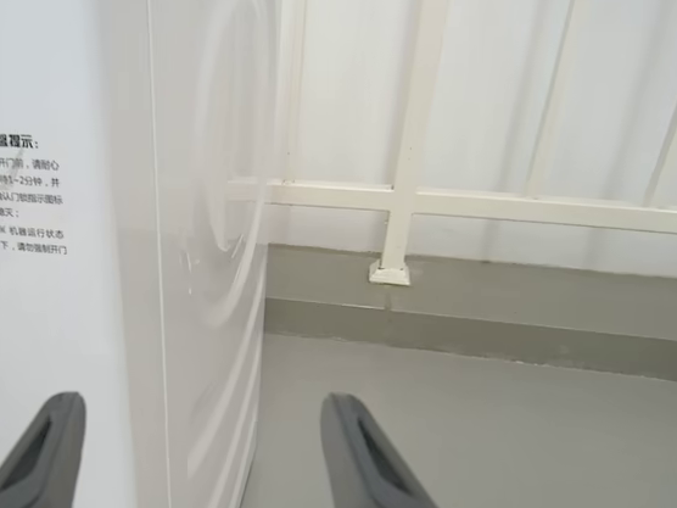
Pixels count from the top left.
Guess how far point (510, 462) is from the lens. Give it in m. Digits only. 0.895
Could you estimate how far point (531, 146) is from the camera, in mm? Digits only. 1324
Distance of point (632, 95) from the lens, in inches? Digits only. 50.2
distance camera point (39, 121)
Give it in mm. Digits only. 211
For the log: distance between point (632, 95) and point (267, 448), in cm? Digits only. 92.7
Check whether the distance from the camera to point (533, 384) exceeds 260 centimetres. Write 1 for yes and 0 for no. 0
